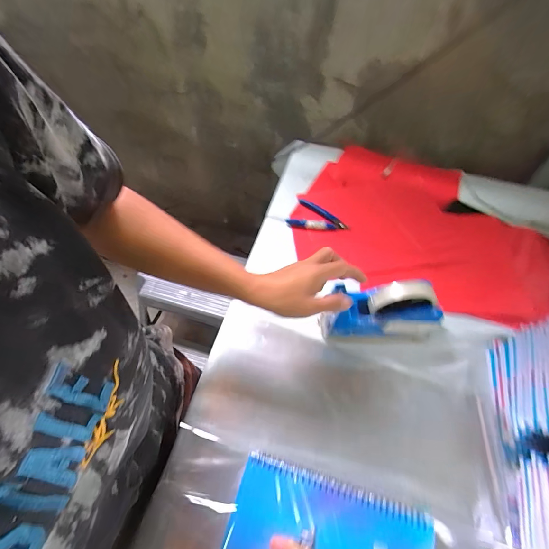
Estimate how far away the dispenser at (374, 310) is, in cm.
43.5
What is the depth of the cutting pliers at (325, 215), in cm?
59.0
